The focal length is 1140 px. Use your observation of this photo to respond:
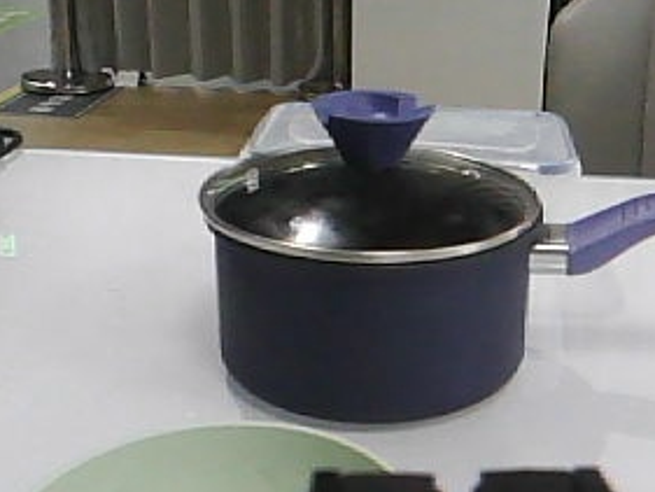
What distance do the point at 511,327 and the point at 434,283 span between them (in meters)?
0.069

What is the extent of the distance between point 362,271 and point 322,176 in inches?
3.75

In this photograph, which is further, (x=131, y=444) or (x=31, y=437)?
(x=31, y=437)

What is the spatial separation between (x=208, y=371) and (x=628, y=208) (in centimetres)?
23.3

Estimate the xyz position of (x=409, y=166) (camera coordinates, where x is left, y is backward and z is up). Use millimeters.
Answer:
(-43, -610, 42)

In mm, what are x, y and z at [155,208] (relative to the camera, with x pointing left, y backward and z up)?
(122, -834, 27)

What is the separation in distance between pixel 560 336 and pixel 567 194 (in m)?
0.139

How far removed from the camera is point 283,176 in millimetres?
610

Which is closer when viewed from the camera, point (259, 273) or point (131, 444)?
point (131, 444)

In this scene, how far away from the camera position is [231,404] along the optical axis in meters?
0.577

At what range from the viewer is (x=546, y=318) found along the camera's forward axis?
2.198 feet

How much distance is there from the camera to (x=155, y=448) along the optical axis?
44.8 cm

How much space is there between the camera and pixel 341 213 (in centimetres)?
56.6

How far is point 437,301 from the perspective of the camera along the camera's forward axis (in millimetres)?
531

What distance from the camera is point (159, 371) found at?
0.608 m

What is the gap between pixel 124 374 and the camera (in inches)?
23.82

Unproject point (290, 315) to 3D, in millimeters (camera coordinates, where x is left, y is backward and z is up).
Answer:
(17, -540, -33)

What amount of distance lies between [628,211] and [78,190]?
0.447 m

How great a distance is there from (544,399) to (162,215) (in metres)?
0.348

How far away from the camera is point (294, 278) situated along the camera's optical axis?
53.0 cm
